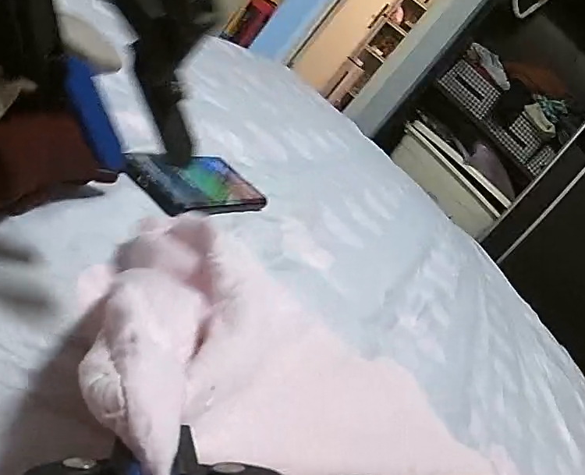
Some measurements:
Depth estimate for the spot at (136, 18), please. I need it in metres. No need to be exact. 0.21 metres.
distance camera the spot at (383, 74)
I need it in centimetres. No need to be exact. Close to 246 centimetres.
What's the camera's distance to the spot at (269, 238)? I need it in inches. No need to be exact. I'd estimate 21 inches.
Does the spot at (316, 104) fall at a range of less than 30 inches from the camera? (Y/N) N
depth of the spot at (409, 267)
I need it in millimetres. Estimated at 829 millimetres.
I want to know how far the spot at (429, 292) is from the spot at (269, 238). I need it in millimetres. Somewhere around 363 millimetres.
